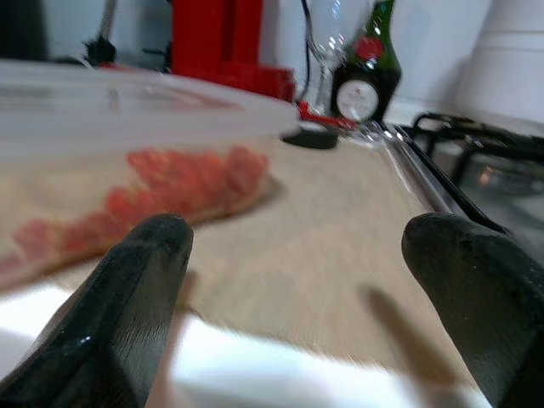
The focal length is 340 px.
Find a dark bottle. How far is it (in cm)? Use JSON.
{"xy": [365, 81], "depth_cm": 47.9}
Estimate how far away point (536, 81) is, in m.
0.349
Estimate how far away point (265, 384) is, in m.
0.097
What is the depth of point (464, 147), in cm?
27.1
